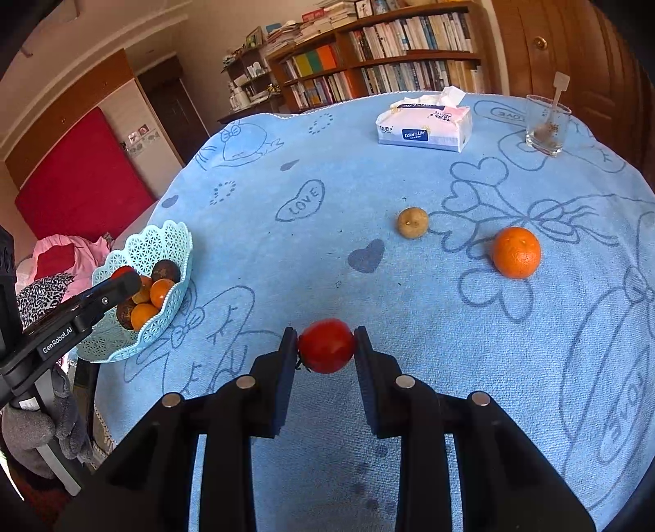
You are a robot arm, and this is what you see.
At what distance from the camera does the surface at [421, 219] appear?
195 mm

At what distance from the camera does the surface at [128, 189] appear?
2378 mm

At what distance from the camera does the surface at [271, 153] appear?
460 mm

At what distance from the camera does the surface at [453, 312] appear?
155 mm

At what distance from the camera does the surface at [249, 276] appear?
245 mm

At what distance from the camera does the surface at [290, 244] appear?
257 mm

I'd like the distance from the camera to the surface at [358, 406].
137 mm

